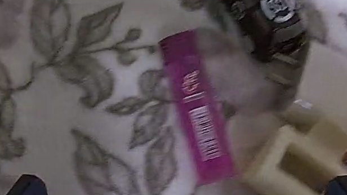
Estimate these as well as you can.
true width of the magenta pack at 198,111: 0.9 in
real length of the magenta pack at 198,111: 3.1 in
